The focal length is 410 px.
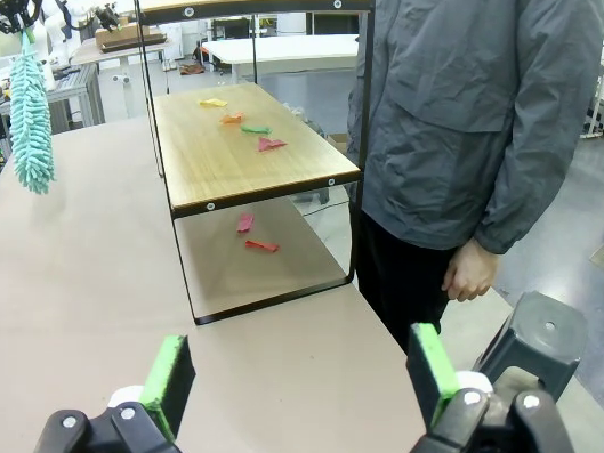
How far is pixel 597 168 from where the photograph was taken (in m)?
2.707

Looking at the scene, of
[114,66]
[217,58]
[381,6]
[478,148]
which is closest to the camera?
[478,148]

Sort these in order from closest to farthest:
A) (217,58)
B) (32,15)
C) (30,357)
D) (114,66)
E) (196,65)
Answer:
(30,357)
(32,15)
(217,58)
(114,66)
(196,65)

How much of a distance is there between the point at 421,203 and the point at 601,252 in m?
1.908

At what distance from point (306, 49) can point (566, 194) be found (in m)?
1.933

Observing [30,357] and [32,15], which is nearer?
[30,357]

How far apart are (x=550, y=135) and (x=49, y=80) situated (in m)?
2.380

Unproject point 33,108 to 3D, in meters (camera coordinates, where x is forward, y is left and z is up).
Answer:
(0.596, 0.470, 0.207)

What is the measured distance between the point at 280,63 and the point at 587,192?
225.8 centimetres

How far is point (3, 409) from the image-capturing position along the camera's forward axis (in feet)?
1.100

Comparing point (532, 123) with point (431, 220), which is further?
point (431, 220)

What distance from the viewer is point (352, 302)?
1.633 ft

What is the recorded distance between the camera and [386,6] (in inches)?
22.21

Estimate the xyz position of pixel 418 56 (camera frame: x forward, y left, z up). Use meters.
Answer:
(0.525, -0.164, 0.236)

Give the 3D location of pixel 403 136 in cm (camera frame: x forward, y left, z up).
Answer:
(59.3, -15.2, 13.4)

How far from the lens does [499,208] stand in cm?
50.9

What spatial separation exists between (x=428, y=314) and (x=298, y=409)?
481 millimetres

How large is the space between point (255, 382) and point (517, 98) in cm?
46.8

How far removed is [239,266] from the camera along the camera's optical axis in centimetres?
55.5

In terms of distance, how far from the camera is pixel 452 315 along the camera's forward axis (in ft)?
5.509

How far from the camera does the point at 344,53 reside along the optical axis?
1.863 meters

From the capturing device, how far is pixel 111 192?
0.721 metres

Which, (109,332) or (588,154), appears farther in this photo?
(588,154)
